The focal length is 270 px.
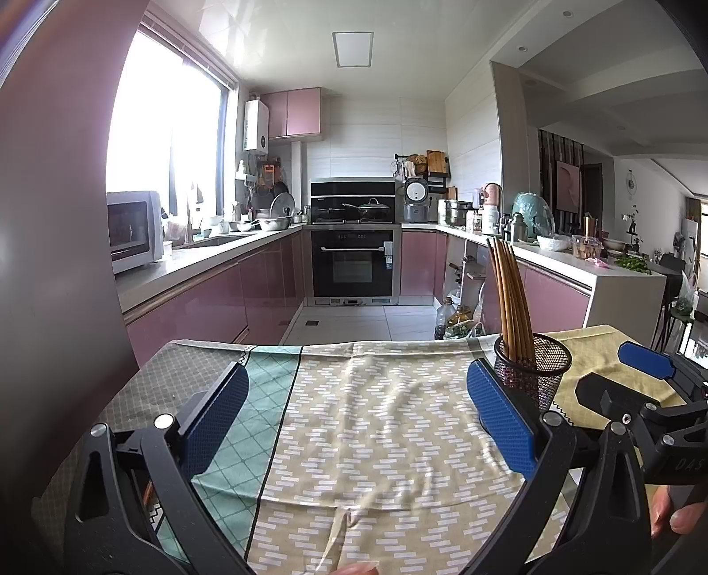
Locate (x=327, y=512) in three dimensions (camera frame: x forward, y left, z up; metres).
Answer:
(0.165, 0.025, -0.186)

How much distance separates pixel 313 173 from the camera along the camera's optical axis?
281.2 cm

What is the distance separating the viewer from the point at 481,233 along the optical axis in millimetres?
1742

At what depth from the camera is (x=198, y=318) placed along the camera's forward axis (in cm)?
77.7

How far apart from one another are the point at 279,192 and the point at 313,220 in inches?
20.79

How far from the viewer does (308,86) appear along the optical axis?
2258mm

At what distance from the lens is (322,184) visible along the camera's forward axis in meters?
2.750

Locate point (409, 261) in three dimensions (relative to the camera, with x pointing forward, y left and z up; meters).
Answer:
(2.522, -0.489, 0.232)

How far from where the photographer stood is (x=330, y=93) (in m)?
2.459

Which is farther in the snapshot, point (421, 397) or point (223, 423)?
point (421, 397)

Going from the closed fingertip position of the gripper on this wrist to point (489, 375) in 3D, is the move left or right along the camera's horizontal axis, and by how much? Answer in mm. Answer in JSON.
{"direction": "right", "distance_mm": 51}

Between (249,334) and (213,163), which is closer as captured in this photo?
(249,334)

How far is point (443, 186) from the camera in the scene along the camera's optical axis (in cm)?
279.2

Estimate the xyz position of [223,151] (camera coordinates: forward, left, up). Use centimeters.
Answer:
(203.3, 120.6, 120.9)

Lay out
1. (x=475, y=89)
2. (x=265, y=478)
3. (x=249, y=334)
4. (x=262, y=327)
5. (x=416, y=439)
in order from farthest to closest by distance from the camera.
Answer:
(x=475, y=89), (x=262, y=327), (x=249, y=334), (x=416, y=439), (x=265, y=478)

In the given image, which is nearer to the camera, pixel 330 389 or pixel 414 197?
pixel 330 389

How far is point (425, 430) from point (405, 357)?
15.0 centimetres

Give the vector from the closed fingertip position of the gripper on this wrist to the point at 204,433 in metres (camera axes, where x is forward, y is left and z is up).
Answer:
(-0.065, 0.047, -0.011)

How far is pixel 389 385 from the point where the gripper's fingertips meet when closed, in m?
0.240

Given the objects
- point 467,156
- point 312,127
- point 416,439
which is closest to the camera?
point 416,439

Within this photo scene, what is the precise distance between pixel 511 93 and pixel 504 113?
0.236 meters

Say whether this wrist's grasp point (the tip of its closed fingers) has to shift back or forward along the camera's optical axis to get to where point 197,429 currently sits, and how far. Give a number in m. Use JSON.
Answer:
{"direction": "back", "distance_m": 0.068}

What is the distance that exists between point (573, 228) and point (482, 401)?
4205 millimetres

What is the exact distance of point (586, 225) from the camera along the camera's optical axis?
0.984 meters

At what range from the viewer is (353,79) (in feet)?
7.020

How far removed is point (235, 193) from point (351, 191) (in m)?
1.179

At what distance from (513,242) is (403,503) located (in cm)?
139.2
